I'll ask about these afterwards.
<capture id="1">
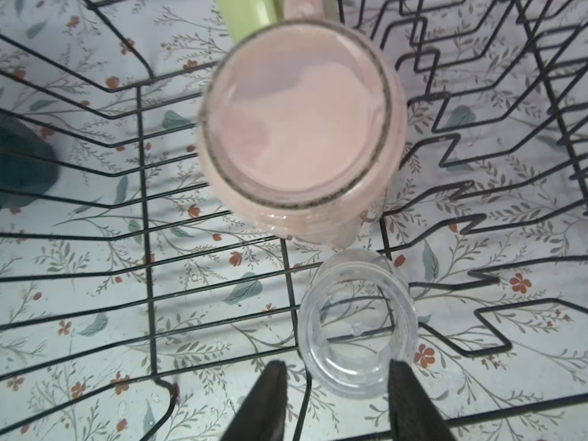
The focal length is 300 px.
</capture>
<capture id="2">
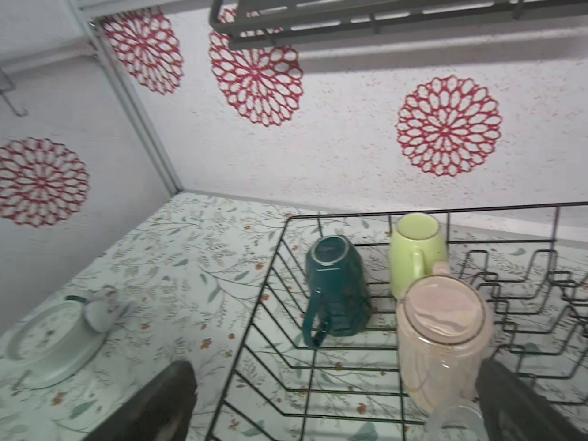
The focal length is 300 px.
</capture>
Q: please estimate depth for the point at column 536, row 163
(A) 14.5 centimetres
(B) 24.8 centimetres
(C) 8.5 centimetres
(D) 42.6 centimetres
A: D
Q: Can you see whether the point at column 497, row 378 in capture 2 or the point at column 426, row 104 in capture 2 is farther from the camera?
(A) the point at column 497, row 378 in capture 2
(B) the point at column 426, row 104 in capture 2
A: B
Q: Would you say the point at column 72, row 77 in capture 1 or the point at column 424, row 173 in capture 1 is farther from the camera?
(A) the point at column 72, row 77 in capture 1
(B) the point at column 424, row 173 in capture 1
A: A
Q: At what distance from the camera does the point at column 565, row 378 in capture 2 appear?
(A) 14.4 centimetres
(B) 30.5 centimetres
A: B
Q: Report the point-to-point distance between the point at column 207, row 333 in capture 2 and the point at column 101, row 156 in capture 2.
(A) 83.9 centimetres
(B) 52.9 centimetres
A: B
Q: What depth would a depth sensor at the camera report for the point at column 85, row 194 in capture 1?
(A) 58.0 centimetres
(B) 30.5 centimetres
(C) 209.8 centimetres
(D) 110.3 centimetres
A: B
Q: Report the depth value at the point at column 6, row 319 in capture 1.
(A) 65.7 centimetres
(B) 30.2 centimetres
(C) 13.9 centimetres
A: B
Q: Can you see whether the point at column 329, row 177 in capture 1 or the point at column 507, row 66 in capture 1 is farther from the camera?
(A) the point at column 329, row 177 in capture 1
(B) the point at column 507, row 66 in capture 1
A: B
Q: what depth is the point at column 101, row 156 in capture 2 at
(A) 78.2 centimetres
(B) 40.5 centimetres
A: A
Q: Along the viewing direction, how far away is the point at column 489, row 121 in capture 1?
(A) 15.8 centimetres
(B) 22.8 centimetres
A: B
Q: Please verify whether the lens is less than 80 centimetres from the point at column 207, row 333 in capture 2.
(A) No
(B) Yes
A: B
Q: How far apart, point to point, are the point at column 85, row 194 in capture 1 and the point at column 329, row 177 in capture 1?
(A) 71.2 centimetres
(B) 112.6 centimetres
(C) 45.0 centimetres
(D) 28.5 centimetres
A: D
